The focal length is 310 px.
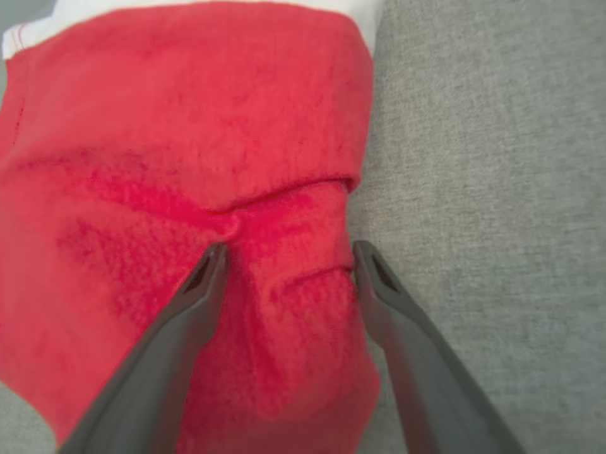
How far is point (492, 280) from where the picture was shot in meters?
0.100

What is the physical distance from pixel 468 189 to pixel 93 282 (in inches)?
5.04

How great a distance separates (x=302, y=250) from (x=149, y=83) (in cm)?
7.3

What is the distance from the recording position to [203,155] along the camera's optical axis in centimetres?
9.4

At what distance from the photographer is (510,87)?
10.8 centimetres

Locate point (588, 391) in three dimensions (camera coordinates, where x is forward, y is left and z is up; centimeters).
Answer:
(8.9, -7.9, -4.6)

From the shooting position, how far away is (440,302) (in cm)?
10.3

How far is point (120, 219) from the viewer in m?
0.100

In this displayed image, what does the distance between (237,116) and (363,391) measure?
3.70 inches

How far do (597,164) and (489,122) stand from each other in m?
0.033

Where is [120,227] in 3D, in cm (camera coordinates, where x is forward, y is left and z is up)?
(9.9, 6.1, 0.0)

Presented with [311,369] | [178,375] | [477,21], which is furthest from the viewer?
[477,21]

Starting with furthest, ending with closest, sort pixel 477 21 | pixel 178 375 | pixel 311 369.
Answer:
pixel 477 21
pixel 311 369
pixel 178 375

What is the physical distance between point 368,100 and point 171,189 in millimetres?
70

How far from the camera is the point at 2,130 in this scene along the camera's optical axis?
0.120 metres

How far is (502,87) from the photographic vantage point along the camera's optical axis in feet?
0.357

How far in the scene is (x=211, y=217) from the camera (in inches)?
3.99

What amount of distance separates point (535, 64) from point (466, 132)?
0.032 m

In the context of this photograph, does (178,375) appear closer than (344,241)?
Yes

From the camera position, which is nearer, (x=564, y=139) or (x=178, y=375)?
(x=178, y=375)

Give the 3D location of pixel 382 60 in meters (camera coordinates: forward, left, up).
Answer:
(0.124, -0.031, 0.065)

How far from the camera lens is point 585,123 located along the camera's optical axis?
3.92 inches
